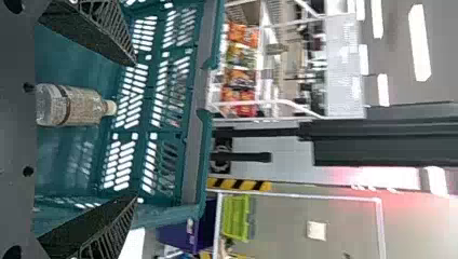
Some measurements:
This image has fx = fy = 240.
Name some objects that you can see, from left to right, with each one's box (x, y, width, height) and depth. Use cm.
- teal plastic crate: [33, 0, 191, 234]; 43.2 cm
- clear plastic bottle: [36, 83, 81, 43]; 34.8 cm
- lime green basket: [221, 195, 32, 48]; 178.1 cm

